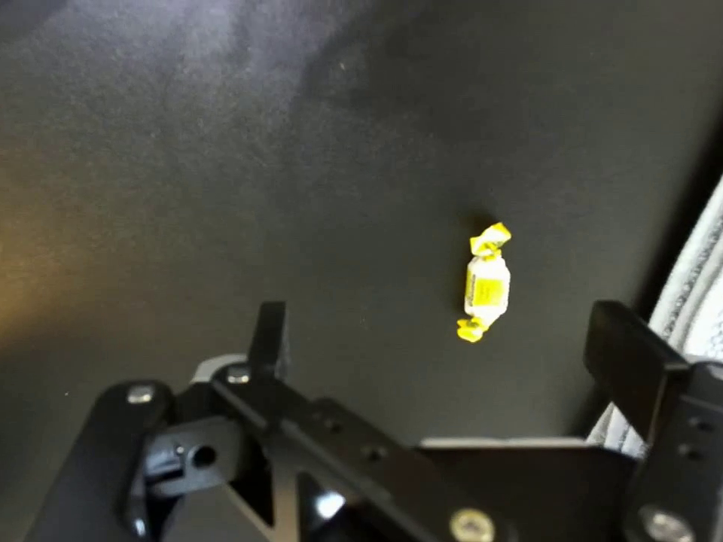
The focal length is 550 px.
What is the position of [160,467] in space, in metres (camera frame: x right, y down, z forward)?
(-0.039, 0.038, 0.105)

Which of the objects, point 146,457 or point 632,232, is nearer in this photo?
point 146,457

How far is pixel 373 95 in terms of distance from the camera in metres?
0.204

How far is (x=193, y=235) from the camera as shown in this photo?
0.226 m

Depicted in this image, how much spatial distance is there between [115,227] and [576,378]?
0.219m

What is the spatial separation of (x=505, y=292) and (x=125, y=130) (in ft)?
0.529

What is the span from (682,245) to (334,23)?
16.7 cm

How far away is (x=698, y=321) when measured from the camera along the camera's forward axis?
0.231 metres

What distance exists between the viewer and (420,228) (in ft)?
0.748

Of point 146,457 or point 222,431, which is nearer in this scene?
point 146,457

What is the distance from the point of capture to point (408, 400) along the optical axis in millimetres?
269

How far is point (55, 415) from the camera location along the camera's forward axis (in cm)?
26.7

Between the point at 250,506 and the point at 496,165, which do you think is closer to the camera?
the point at 250,506

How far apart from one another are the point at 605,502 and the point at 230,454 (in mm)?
71

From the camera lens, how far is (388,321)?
0.248 m

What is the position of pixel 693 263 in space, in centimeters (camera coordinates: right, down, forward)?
(13.2, -0.3, 22.7)

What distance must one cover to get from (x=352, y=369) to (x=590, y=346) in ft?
0.404

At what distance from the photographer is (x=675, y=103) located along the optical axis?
0.685 ft

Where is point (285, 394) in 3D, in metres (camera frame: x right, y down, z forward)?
(-0.015, 0.024, 0.107)

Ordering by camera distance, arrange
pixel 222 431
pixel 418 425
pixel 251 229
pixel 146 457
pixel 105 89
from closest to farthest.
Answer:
pixel 146 457 < pixel 222 431 < pixel 105 89 < pixel 251 229 < pixel 418 425

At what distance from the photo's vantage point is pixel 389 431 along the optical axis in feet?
0.911

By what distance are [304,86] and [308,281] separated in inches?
3.18

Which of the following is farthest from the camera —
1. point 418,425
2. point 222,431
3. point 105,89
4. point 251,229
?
point 418,425
